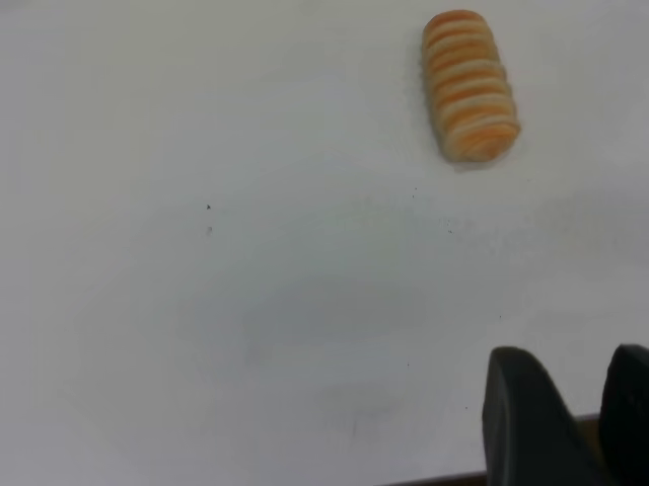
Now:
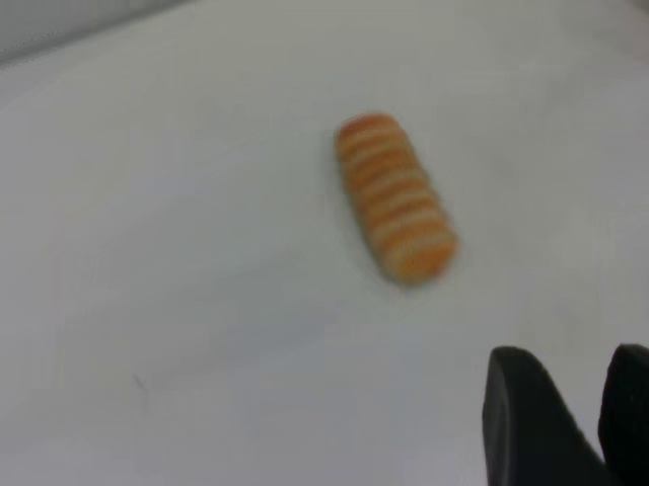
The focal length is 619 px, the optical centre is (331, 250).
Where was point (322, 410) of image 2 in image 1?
[362, 254]
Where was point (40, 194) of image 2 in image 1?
[148, 40]
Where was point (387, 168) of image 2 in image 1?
[465, 55]
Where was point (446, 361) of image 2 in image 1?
[484, 235]
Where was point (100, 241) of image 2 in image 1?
[193, 86]
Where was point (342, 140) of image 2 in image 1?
[430, 31]
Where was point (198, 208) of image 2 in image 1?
[284, 73]
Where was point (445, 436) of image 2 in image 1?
[469, 295]
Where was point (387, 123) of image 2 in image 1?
[475, 18]
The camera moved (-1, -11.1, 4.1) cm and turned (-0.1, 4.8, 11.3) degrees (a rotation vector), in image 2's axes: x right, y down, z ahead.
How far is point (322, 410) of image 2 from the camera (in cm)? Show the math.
Same point in image 1: (362, 254)
Lens distortion: small
Without the rotation = (362, 254) rotated by (0.1, -4.8, -11.3) degrees = (311, 252)
Parallax in y = 252 − 410 = -158 px
Pixels from centre = 252 − 250 = 2 px
Depth = (focal length × move down − pixels from centre × move ahead) / parallax = (619 × (-11.1) − 2 × 4.1) / (-158) = (-6870.9 − 8.2) / (-158) = -6879.1 / (-158) = 43.5 cm
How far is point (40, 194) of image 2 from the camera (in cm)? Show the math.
Same point in image 1: (148, 40)
Lens distortion: small
Without the rotation = (148, 40) rotated by (0.1, -4.8, -11.3) degrees = (51, 79)
Parallax in y = 79 − 194 = -115 px
Pixels from centre = 79 − 250 = -171 px
Depth = (focal length × move down − pixels from centre × move ahead) / parallax = (619 × (-11.1) − (-171) × 4.1) / (-115) = (-6870.9 − (-701.1)) / (-115) = -6169.8 / (-115) = 53.7 cm
